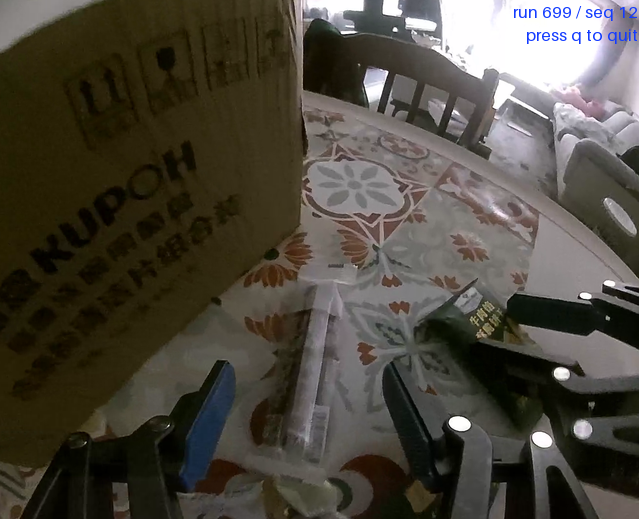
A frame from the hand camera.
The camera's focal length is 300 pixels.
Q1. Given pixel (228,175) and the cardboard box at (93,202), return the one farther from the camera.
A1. pixel (228,175)

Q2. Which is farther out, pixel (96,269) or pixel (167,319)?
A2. pixel (167,319)

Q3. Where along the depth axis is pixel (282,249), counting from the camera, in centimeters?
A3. 18.2

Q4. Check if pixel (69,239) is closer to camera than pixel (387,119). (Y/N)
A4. Y

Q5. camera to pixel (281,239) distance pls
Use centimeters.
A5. 17.9

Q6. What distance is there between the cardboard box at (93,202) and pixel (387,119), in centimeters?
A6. 30.7

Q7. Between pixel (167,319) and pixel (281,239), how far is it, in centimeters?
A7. 8.2

